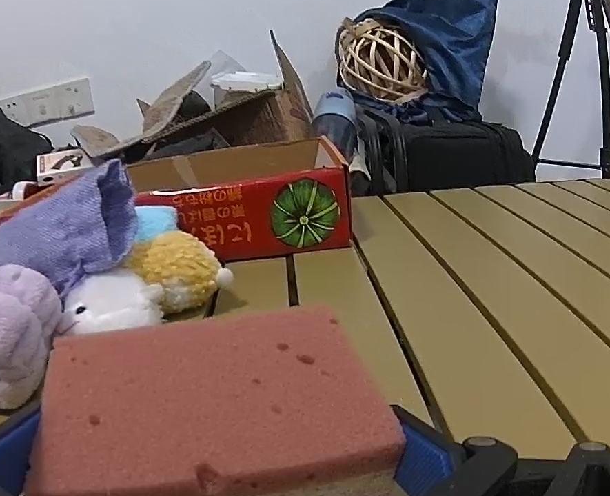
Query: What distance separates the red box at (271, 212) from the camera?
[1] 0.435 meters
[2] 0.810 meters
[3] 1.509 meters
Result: 1
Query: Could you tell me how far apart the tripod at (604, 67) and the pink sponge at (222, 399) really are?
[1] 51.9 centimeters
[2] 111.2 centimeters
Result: 2
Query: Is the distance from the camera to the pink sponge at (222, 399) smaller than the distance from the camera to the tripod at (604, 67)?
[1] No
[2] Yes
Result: 2
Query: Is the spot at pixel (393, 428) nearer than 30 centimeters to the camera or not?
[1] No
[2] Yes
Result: 2
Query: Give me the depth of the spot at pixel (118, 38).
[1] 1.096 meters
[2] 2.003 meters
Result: 1
